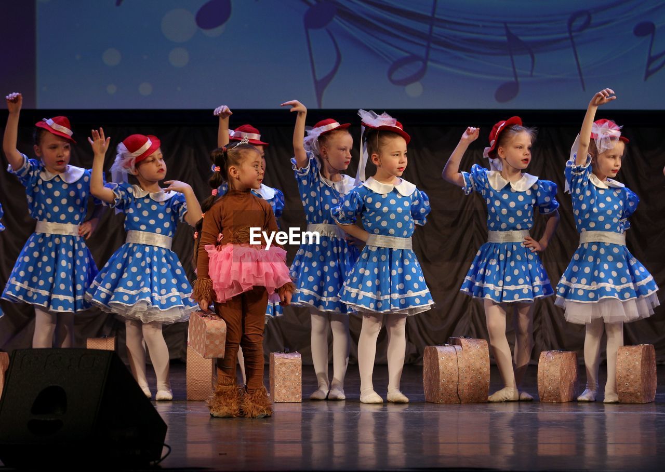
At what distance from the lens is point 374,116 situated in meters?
8.94

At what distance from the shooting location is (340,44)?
11961 millimetres

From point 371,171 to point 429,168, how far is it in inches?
20.1

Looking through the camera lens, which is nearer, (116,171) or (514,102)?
(116,171)

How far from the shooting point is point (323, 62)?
11953mm

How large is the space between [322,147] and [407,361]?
5.21 metres

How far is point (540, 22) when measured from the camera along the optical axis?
11.7 meters

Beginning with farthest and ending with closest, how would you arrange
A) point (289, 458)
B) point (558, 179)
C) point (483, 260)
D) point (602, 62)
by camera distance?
point (558, 179) → point (602, 62) → point (483, 260) → point (289, 458)

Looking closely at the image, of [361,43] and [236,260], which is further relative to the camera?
[361,43]

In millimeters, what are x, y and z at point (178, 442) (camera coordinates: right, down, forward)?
(-529, 710, 5715)

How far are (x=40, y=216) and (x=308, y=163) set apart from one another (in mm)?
1541

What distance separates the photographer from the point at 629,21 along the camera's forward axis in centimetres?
1165

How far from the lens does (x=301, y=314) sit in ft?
46.6

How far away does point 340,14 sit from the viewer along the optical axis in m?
12.0

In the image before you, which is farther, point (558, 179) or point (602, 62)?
point (558, 179)

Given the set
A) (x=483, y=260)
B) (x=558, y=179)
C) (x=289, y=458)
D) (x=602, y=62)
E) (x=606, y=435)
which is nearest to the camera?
(x=289, y=458)

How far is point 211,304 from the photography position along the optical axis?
740 centimetres

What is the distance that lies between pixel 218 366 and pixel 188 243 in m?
7.20

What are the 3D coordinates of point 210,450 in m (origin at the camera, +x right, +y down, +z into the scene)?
(-0.39, 0.69, 5.35)

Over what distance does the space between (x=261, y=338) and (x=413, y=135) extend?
6.79 meters

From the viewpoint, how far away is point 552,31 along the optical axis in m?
11.8

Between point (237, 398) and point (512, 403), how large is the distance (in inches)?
74.3

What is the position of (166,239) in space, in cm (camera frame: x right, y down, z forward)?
(-91, 2, 909)
